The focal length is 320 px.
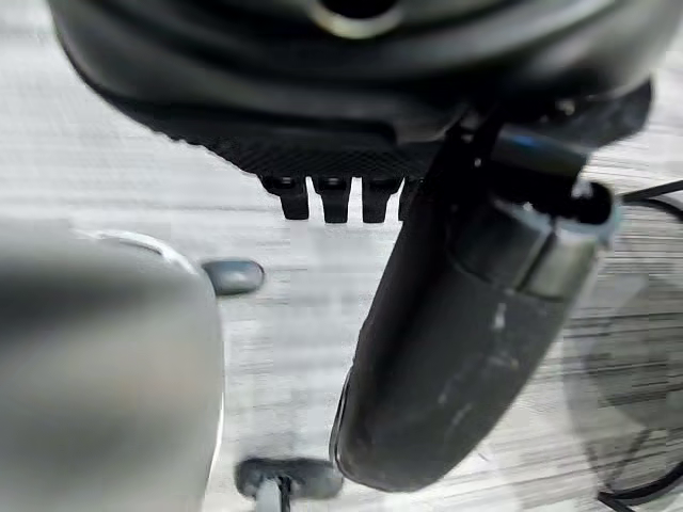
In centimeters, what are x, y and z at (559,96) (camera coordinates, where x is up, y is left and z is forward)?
(2.7, -3.1, 5.0)

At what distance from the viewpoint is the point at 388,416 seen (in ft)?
0.24

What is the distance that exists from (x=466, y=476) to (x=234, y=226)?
2.345 ft

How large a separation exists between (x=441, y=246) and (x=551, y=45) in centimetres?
3.3

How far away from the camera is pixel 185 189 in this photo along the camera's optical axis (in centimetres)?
58.2

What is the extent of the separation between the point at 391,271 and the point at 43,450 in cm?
9.8

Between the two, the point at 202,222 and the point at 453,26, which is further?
the point at 202,222

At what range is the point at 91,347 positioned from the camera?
0.340 feet

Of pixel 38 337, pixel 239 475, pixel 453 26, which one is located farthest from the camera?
pixel 239 475

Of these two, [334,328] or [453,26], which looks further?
[334,328]

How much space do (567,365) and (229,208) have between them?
838mm

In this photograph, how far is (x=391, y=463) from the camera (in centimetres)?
8.2

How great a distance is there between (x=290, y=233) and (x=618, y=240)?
83.0cm

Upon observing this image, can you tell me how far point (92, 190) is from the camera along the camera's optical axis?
55.2 cm

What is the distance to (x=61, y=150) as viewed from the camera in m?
0.55

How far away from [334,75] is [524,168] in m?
0.03

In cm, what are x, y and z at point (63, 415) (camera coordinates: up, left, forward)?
(-4.0, 8.1, 8.8)

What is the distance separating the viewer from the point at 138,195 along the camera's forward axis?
56.6cm

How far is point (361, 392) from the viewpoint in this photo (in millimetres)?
80

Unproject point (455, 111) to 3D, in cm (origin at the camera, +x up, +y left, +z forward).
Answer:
(2.7, -1.7, 5.6)

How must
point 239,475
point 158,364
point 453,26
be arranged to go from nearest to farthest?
point 453,26 → point 158,364 → point 239,475

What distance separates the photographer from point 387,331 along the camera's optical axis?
7.0 cm
